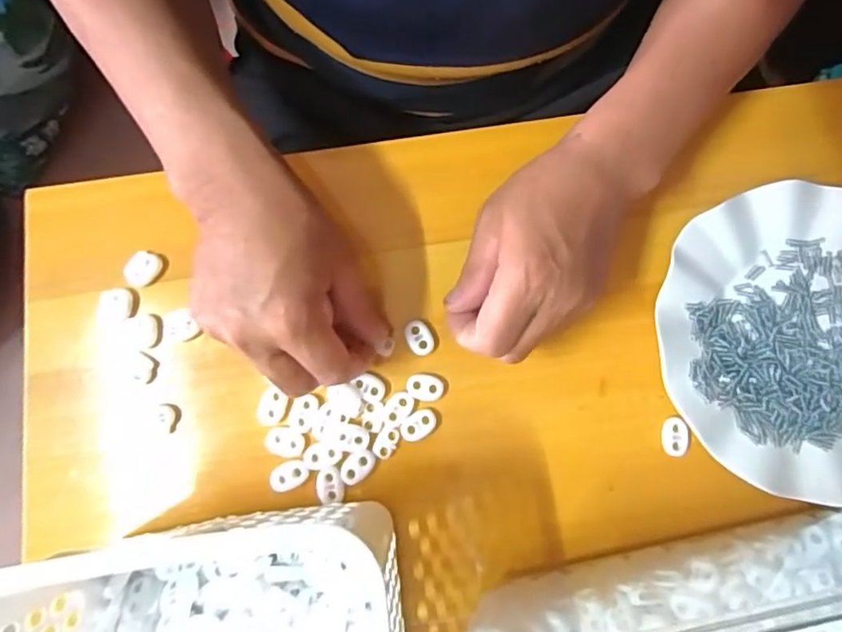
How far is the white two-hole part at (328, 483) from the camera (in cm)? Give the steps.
Opposite edges: (330, 466), (330, 504)
Actual span ≈ 2.3 cm
Span in the image = 504 - 466 = 38 px
Focal length ≈ 570 px
Distance from the camera = focal length * actual span / span in the image = 570 * 2.3 / 38 = 34.5 cm
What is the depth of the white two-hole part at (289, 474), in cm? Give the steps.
Opposite edges: (270, 487), (307, 465)
Actual span ≈ 2.6 cm
Span in the image = sqrt((307 - 270)^2 + (487 - 465)^2) = 43 px
Distance from the camera = focal length * actual span / span in the image = 570 * 2.6 / 43 = 34.5 cm
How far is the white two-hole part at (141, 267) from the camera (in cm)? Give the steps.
Opposite edges: (122, 269), (164, 269)
Actual span ≈ 2.7 cm
Span in the image = 164 - 122 = 42 px
Distance from the camera = focal length * actual span / span in the image = 570 * 2.7 / 42 = 36.6 cm
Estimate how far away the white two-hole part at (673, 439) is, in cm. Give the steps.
Opposite edges: (675, 416), (675, 457)
Actual span ≈ 2.5 cm
Span in the image = 457 - 416 = 41 px
Distance from the camera = focal length * actual span / span in the image = 570 * 2.5 / 41 = 34.8 cm
